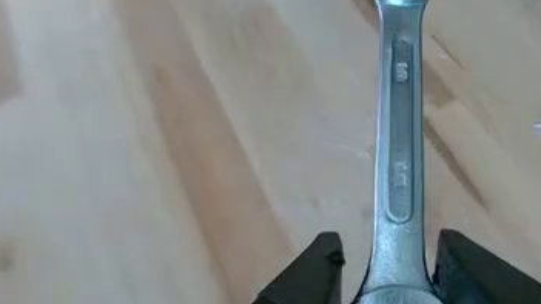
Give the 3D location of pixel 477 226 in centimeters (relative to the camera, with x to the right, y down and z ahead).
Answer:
(7.4, 2.7, 17.0)

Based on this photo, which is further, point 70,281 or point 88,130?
point 88,130

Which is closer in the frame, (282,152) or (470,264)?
(470,264)

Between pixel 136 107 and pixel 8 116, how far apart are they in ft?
0.230

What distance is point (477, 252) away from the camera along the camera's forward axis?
8.9 centimetres

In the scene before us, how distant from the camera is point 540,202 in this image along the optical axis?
0.544 ft

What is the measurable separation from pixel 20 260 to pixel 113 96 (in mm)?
83

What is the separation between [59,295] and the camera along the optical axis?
212mm

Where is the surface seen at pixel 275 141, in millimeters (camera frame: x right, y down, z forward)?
(3, -4, 214)

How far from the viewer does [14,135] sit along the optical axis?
0.861ft

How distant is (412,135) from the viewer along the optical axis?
4.23 inches

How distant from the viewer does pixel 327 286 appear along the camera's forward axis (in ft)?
0.251

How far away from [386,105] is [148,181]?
5.43 inches

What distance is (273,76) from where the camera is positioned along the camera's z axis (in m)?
0.231

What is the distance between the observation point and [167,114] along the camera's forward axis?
239 mm

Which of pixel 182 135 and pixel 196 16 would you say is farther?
pixel 196 16
